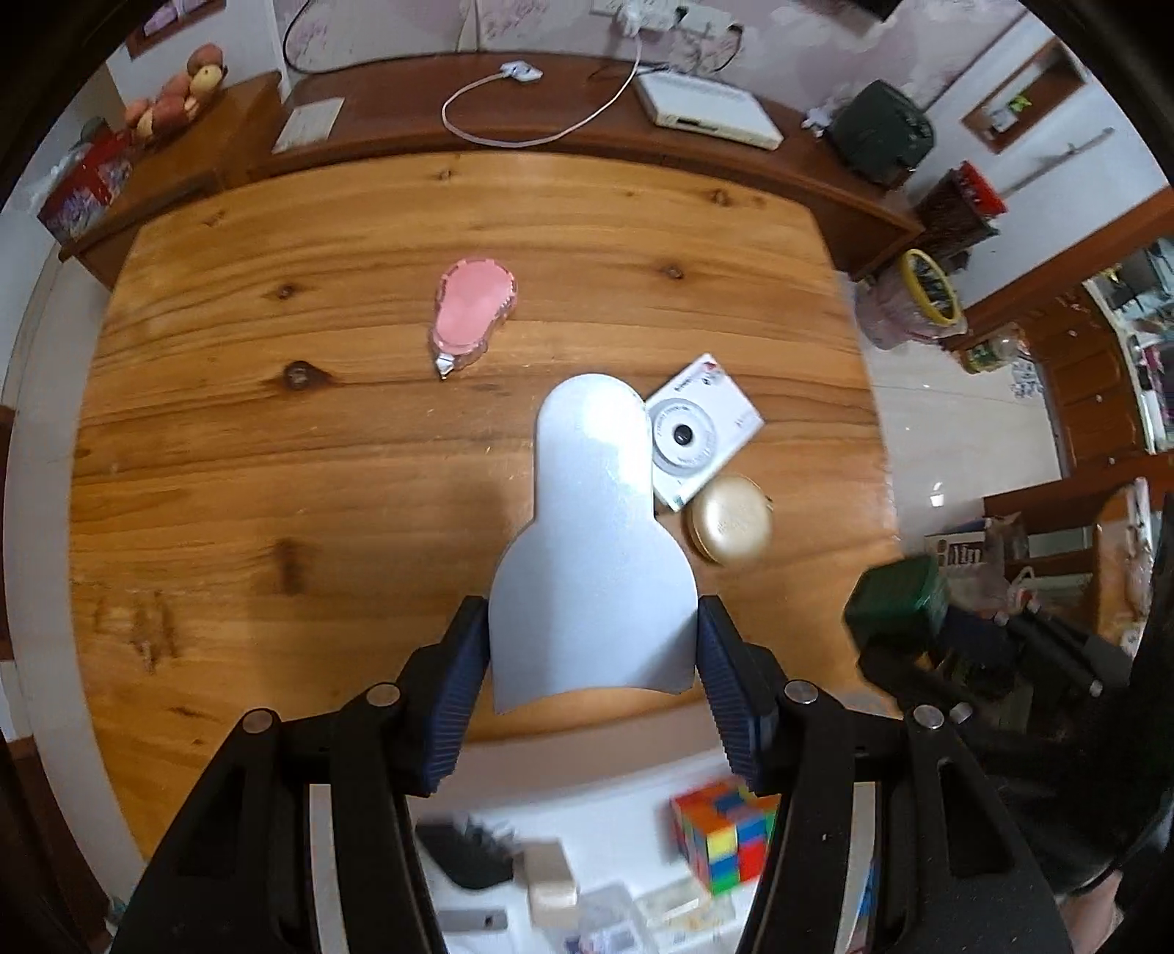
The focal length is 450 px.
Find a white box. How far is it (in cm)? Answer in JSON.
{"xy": [703, 419], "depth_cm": 24.2}
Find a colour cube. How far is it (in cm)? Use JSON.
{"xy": [723, 826], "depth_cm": 17.6}
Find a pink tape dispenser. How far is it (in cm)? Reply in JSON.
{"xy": [478, 293], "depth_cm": 23.4}
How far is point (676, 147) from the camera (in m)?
0.701
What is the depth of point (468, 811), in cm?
13.1
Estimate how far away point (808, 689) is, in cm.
7.5
